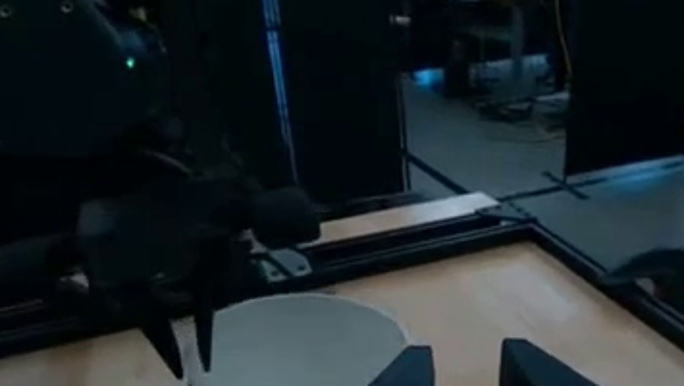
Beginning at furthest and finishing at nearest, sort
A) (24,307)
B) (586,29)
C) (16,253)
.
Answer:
(586,29), (24,307), (16,253)

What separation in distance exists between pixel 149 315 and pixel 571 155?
3153 mm

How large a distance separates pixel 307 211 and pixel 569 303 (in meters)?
0.37

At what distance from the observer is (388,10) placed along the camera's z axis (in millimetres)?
2533

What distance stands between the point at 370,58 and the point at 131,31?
232.9cm

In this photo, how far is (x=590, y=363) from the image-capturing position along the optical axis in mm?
524

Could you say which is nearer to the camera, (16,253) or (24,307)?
(16,253)

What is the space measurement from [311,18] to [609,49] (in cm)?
155.5

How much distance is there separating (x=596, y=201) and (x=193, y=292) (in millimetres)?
2929

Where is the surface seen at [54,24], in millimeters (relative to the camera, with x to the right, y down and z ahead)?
(-115, -67, 271)

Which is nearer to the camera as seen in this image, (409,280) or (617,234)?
(409,280)

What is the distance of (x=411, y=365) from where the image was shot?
0.09m

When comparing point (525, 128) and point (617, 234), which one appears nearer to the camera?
point (617, 234)

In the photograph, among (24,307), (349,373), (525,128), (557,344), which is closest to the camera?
(349,373)

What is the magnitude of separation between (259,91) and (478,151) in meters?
1.69

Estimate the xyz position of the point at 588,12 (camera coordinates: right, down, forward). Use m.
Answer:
(1.186, -0.863, 2.985)

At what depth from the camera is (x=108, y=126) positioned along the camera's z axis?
280 millimetres

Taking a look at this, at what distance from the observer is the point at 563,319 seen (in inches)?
23.43

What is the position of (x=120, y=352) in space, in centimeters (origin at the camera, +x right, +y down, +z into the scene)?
(-21.9, 15.9, 62.9)

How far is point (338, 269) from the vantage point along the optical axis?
715mm

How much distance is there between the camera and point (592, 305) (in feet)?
2.01

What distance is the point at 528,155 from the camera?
355.9 cm

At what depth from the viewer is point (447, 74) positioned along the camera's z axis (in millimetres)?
4500
